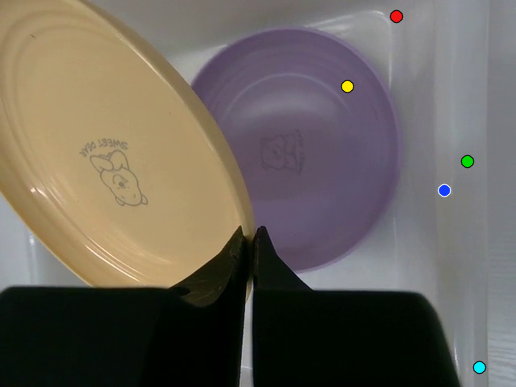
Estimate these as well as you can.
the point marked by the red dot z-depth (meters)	0.24
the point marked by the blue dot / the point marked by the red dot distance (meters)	0.14
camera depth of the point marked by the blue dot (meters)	0.24
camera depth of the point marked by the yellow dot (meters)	0.26
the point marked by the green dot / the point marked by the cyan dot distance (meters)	0.16
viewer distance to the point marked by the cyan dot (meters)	0.24
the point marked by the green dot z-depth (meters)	0.23
